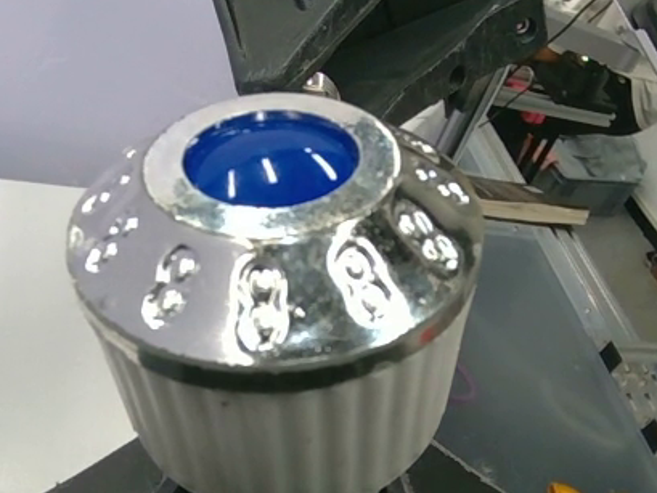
(1) what is distance of pixel (389, 15) to the camera
In cm, please. Format: JSON
Solution: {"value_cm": 24.3}
(2) Who's farther from the camera here, pixel (394, 42) or pixel (654, 312)? Format: JSON
Solution: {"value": "pixel (654, 312)"}
(3) Can you tell how far pixel (510, 476) is from the camera (cm)? Format: JSON
Solution: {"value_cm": 70.7}
(4) does pixel (652, 482) exceed 44 centimeters in distance from the camera
Format: JSON
Solution: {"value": true}
(5) please estimate depth for pixel (236, 18)
In cm, please. Format: JSON
Solution: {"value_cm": 20.8}
(6) Is the gap between the camera and pixel (432, 36) smaller than 40 centimeters? Format: JSON
Solution: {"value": true}
(7) Next, the distance between pixel (510, 476) and pixel (236, 18). In cm, please. Format: JSON
Solution: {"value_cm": 62.3}
